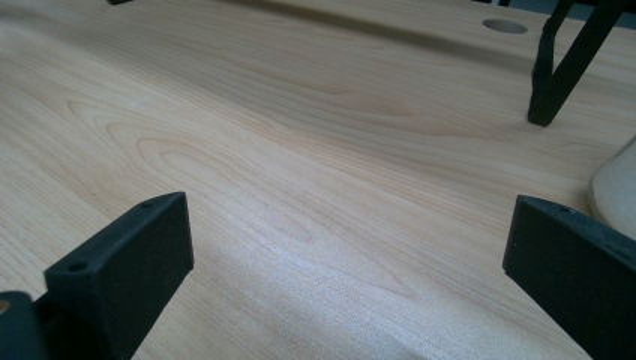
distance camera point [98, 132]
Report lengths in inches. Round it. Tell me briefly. Point [98, 132] is at a depth of 10 inches.
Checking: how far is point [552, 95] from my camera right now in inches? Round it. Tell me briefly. The estimated depth of point [552, 95] from the camera is 11 inches.
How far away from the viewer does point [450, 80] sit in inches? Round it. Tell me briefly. Relative to the camera, point [450, 80] sits at a depth of 14 inches.
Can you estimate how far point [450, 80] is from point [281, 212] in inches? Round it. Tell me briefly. Measured in 3D, the distance from point [281, 212] to point [450, 80] is 10 inches.
